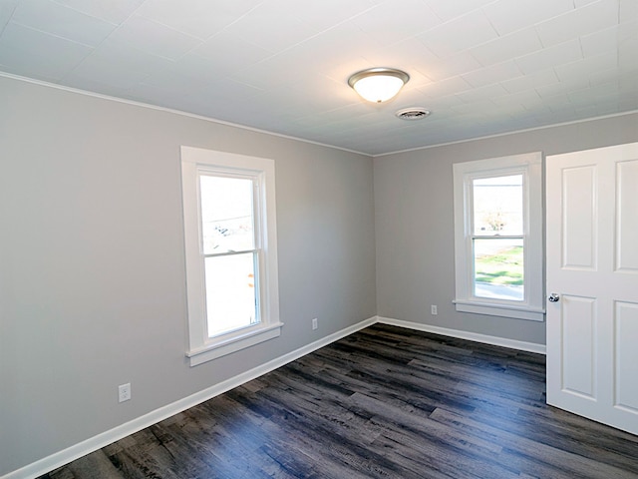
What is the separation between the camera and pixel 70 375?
234 centimetres

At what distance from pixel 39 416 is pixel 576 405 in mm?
3735

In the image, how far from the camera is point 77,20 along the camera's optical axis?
1581mm

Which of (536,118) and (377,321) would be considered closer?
(536,118)

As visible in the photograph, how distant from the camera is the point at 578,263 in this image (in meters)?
2.67

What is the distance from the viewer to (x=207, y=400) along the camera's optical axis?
307 centimetres

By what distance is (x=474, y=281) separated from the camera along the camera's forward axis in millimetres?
4375

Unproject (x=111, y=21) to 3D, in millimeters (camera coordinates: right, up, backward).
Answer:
(-930, 975, -1596)

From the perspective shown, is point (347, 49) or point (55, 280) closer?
point (347, 49)

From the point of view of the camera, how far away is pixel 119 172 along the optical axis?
2.56m

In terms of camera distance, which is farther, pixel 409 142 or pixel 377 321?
pixel 377 321

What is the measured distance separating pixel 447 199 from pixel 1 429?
14.7ft

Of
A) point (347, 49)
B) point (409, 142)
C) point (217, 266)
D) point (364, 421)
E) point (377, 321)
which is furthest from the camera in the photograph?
point (377, 321)

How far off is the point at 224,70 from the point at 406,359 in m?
3.26

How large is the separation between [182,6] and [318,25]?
1.94ft

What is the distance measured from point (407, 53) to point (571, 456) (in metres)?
2.65

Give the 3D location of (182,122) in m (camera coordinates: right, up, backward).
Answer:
(-1.11, 0.96, -2.92)

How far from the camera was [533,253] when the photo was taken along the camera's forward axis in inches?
154

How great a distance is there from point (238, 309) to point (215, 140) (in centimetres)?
159

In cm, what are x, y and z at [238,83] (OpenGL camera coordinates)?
(-53, 102, -233)

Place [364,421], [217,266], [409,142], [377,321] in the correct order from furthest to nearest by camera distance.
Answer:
[377,321]
[409,142]
[217,266]
[364,421]

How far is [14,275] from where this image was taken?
83.6 inches

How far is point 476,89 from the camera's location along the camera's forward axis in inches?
101
